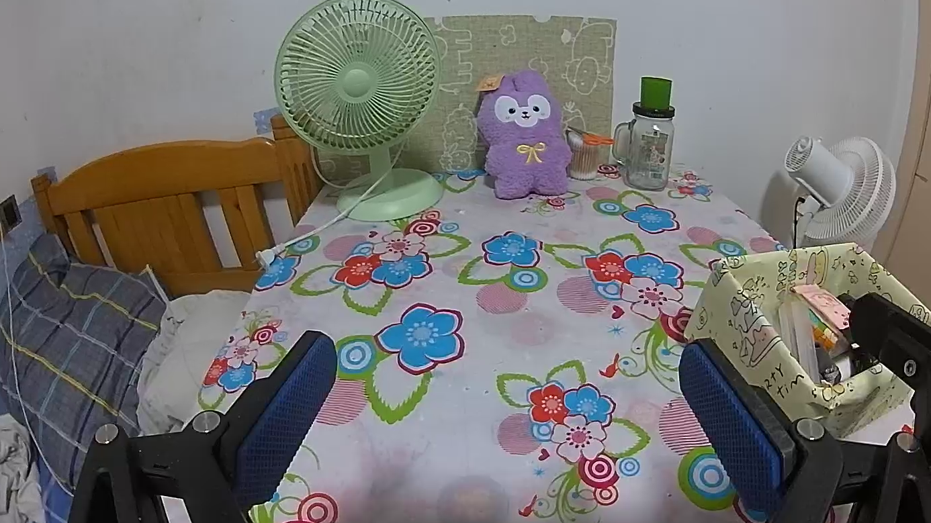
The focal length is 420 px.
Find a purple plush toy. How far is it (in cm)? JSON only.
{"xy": [523, 134], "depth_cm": 63.8}
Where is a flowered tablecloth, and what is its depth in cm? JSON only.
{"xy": [502, 340], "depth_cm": 37.6}
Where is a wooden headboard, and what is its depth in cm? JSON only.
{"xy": [158, 199], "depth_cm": 66.2}
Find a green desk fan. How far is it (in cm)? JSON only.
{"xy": [356, 91], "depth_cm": 46.4}
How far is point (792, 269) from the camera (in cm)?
31.3
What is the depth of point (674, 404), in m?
0.29
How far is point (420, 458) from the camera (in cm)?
26.0
